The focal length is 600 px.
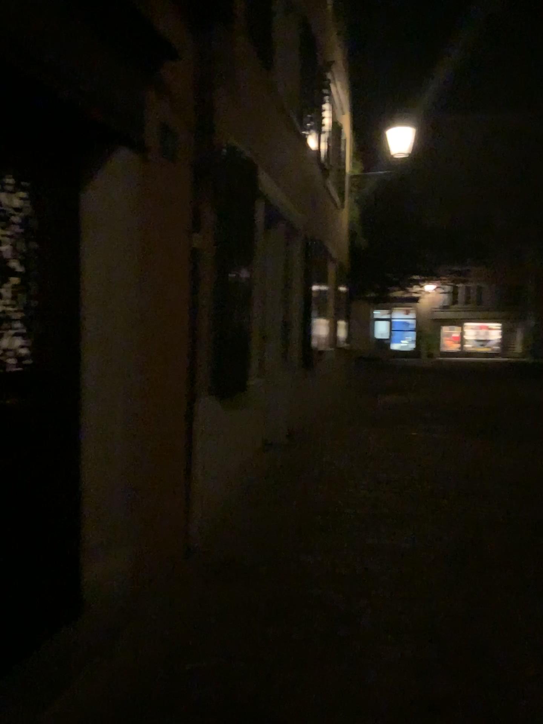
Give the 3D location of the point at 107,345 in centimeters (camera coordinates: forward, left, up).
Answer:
(259, 70, 4)

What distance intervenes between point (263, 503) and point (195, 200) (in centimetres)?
217

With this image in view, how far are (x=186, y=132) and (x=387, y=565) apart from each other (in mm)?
2513

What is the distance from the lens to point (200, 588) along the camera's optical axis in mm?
2945

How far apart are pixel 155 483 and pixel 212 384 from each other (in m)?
0.85

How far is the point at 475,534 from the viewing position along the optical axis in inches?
148

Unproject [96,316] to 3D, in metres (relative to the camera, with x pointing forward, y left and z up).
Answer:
(2.57, 0.74, 0.16)

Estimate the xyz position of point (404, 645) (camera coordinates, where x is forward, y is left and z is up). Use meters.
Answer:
(2.51, -0.56, -1.21)

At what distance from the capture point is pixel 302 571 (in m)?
3.18

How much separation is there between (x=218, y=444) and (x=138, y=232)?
157cm

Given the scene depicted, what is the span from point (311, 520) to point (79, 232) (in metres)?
2.41

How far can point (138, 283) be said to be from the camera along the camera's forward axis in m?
2.64

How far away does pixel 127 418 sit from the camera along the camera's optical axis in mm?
2635

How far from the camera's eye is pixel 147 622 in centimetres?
258

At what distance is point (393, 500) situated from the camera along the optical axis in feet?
14.4

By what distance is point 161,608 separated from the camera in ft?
8.90

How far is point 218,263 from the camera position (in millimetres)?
3471
